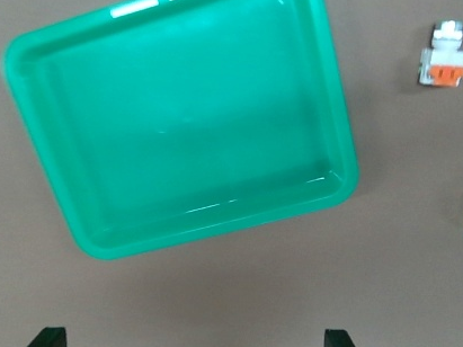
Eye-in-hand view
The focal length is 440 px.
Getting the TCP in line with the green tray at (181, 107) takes 3.6cm left and 10.6cm up.
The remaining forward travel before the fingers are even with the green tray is 32.0cm.
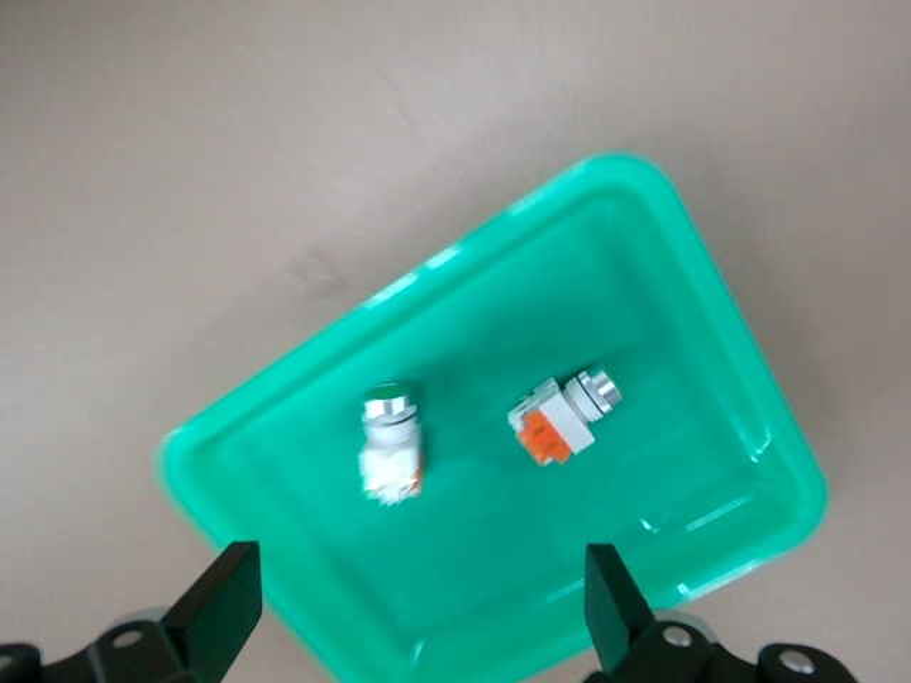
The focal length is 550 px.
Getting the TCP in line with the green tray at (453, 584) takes 0.5cm right and 11.6cm down.
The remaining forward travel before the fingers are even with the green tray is 20.0cm.
